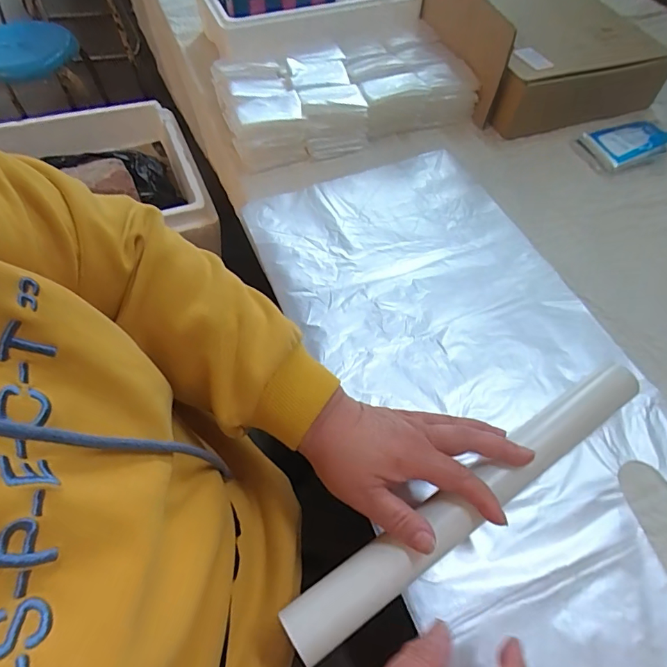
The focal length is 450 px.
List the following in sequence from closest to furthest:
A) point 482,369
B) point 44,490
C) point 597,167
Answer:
point 44,490, point 482,369, point 597,167

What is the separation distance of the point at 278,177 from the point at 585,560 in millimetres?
537

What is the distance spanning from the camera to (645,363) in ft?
1.497

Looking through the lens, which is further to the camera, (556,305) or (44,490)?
(556,305)

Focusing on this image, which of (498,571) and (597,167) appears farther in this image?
(597,167)

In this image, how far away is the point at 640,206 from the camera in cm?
56.4

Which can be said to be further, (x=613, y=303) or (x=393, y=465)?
(x=613, y=303)

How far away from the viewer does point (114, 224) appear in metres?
0.314

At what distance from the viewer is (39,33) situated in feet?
3.913

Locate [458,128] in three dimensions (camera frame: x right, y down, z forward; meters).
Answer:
(0.182, -0.300, 0.658)

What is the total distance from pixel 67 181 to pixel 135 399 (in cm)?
15.9

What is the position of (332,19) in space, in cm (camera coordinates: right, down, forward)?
(-0.2, -48.5, 69.6)

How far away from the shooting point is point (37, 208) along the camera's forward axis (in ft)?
0.870

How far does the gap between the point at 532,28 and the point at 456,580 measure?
0.976 meters

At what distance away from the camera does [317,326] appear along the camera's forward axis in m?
0.468

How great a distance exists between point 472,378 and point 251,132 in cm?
40.3

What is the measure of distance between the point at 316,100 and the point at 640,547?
591 mm

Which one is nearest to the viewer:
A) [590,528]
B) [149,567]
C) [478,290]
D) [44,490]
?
[44,490]

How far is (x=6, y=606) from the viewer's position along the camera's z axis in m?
0.173

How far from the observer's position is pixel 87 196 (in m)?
0.311

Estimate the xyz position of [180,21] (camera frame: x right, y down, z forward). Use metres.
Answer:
(-0.279, -0.571, 0.825)

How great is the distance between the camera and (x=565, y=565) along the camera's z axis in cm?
35.1

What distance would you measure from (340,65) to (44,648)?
27.83 inches
